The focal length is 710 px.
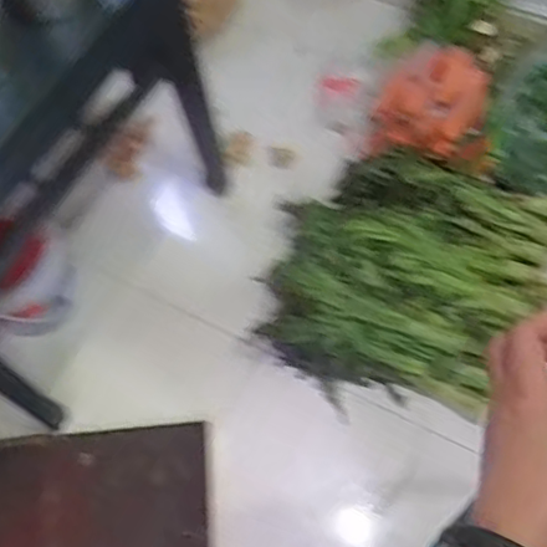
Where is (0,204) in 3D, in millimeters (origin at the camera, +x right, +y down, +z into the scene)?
(-448, -113, 1165)

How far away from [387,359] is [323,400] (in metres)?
0.165

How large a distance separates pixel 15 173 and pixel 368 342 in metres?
0.742

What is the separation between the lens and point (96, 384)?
4.976ft

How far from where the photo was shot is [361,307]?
145.0cm

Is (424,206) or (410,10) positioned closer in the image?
(424,206)

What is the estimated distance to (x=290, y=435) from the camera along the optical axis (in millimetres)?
1488

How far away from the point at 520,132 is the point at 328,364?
2.139 feet

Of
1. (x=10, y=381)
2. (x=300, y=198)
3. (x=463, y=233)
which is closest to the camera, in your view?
(x=10, y=381)

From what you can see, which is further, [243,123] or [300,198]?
[243,123]

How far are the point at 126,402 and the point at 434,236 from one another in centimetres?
74.2

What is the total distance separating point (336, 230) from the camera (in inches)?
60.78

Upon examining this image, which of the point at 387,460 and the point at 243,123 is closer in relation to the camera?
the point at 387,460

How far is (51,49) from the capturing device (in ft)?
3.838

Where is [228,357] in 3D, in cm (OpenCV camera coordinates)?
(-9.8, 18.0, 153.3)

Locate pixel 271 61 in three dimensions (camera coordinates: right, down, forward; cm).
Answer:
(-0.5, -58.3, 194.6)

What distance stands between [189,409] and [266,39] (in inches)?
40.76

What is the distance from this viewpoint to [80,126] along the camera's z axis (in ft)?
4.028

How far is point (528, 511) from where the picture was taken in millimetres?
355

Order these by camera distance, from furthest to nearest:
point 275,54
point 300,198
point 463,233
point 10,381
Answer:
1. point 275,54
2. point 300,198
3. point 463,233
4. point 10,381

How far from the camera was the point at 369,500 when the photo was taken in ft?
4.708

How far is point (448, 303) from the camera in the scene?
1435mm

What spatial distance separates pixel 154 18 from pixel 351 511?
3.353 feet
